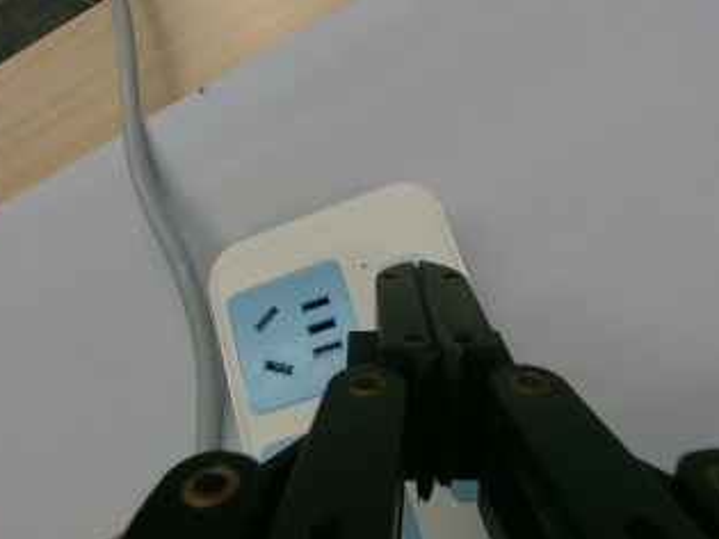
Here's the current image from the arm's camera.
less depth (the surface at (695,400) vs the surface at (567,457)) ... the surface at (567,457)
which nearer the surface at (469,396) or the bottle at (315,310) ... bottle not found
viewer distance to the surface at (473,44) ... 176 mm
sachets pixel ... not in the image
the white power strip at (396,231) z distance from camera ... 135 mm
